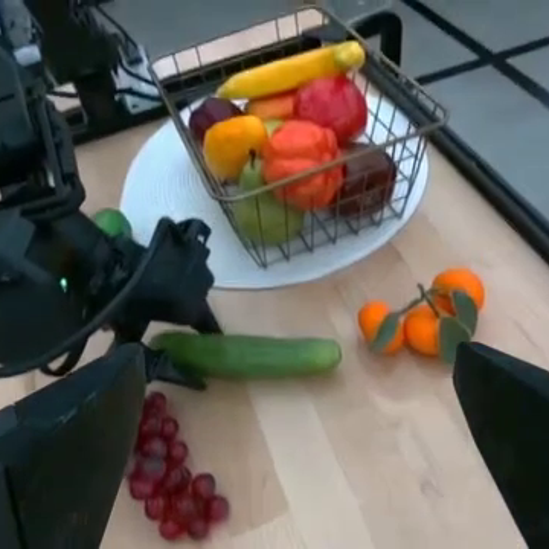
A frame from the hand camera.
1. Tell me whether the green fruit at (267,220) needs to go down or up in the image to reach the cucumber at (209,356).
Down
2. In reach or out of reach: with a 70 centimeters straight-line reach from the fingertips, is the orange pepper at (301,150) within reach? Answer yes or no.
Yes
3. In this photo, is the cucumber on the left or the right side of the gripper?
Left
